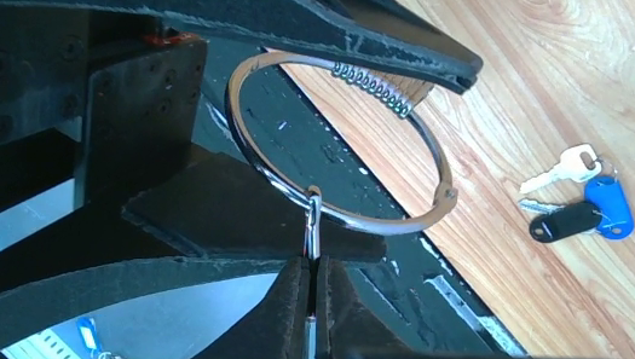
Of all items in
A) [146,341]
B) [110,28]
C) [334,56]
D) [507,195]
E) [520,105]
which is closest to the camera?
[334,56]

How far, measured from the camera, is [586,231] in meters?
0.361

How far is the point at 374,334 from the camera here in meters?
0.084

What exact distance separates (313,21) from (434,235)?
32.0 cm

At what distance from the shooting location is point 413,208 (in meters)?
0.400

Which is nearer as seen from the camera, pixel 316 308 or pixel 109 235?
pixel 316 308

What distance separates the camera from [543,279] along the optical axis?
39.0cm

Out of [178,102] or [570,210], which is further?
[570,210]

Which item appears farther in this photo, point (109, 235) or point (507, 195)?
point (507, 195)

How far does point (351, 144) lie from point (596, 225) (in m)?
0.179

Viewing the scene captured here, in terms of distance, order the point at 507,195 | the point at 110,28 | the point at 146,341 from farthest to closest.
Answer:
the point at 146,341, the point at 507,195, the point at 110,28

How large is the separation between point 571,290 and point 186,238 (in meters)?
0.339

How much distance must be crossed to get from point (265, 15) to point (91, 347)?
59.8cm

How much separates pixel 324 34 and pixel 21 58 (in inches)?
2.49

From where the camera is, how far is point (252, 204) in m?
0.163

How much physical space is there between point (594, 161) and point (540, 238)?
0.218 feet

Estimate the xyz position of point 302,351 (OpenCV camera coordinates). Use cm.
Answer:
(-0.2, 2.6, 7.9)

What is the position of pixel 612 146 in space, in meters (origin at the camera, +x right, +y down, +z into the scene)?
(0.189, -0.021, 0.334)

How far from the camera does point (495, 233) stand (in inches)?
15.22

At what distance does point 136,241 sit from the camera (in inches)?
5.41

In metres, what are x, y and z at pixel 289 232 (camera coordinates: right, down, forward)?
(-0.008, 0.016, 0.156)

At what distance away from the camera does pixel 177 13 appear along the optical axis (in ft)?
0.314

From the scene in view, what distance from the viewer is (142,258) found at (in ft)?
0.438
